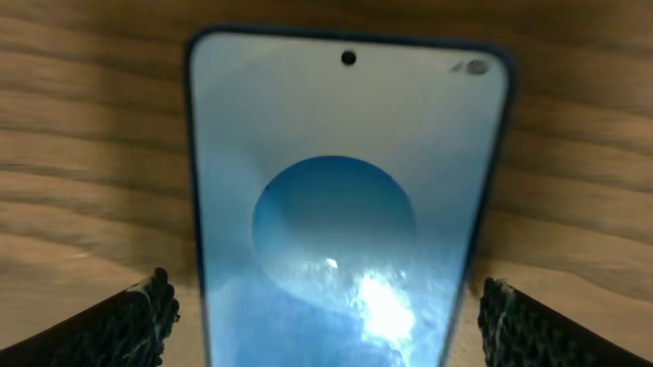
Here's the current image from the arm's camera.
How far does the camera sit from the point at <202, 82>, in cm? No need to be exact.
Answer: 8 cm
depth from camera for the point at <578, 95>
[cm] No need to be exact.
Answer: 8 cm
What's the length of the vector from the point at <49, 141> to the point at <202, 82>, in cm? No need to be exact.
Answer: 5 cm
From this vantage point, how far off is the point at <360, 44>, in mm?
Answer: 78 mm
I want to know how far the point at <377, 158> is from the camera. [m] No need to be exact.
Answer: 0.08 m
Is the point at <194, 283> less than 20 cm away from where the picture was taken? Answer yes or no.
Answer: yes
